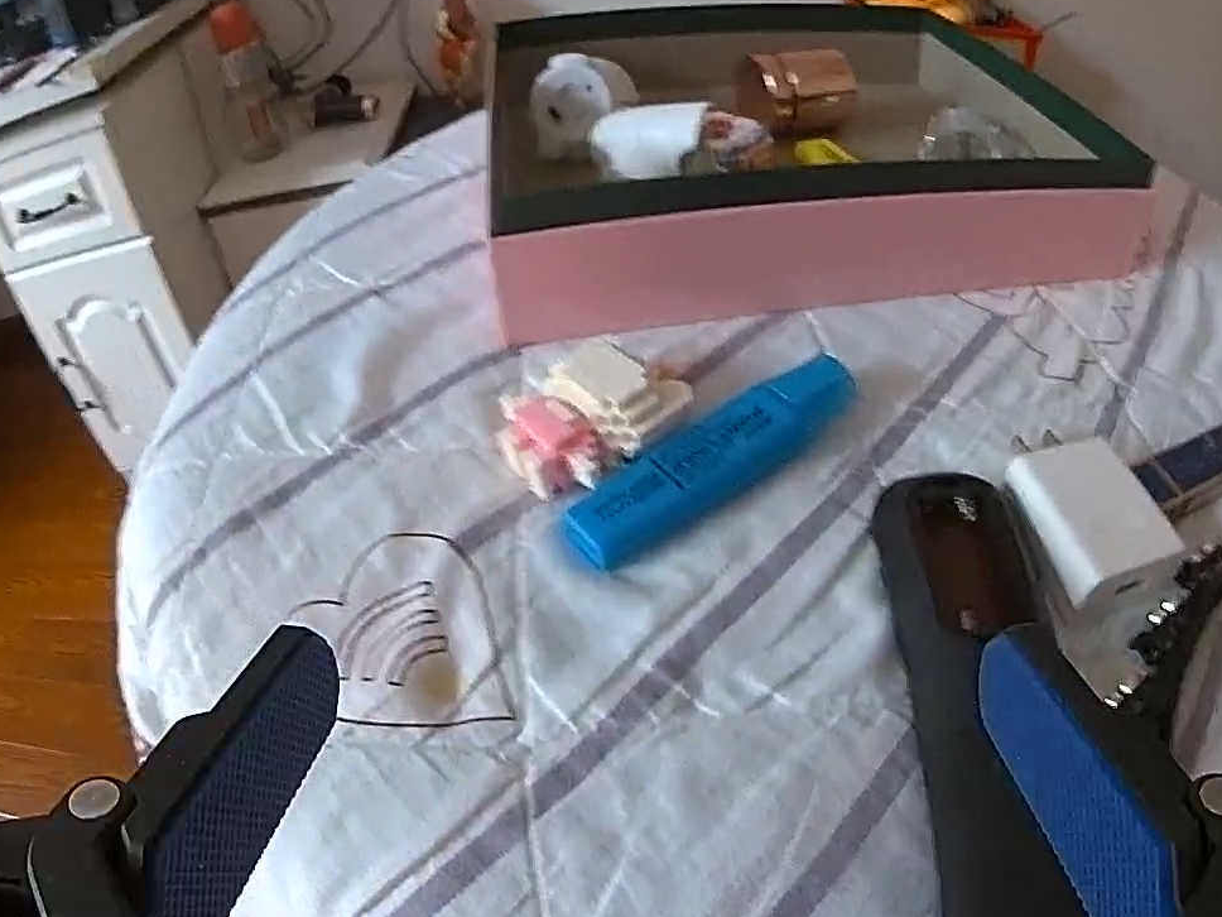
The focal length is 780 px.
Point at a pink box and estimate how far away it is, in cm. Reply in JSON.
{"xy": [817, 254], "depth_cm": 27.7}
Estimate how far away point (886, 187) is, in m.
0.264
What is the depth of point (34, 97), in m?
0.683
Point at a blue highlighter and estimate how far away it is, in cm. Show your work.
Location: (712, 459)
Edge pixels: (689, 424), (734, 497)
Span in the image = √((734 - 689)² + (497 - 424)²) = 86 px
Actual span ≈ 2.5 cm
Depth = focal length × actual span / span in the image = 780 × 2.5 / 86 = 22.7 cm
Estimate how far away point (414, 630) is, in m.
0.191
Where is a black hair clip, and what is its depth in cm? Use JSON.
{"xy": [1170, 620], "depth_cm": 17.5}
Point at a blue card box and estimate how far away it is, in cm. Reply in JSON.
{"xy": [1208, 462], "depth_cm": 21.0}
